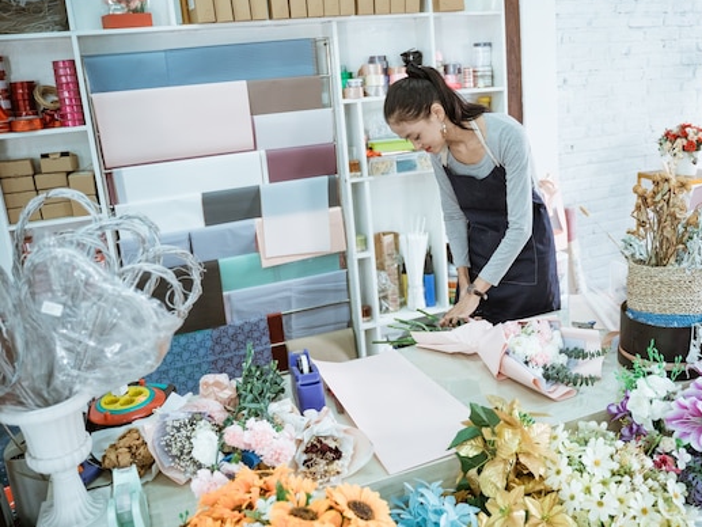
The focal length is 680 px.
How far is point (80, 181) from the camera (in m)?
3.164
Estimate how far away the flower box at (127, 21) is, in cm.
305.3
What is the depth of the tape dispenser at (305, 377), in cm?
148.5
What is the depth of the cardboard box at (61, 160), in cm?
316.2
